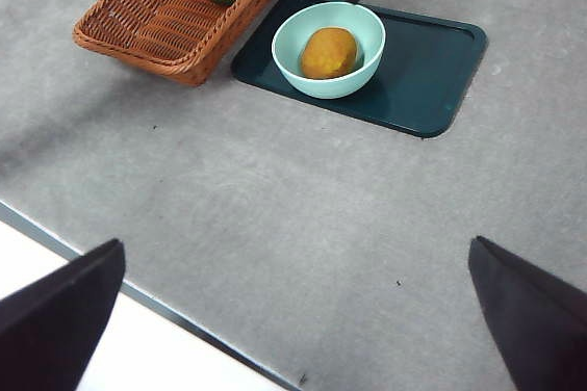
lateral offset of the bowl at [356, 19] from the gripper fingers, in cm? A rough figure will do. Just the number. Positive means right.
7

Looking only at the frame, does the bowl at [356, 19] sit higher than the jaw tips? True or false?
True.

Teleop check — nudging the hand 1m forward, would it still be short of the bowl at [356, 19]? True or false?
False.

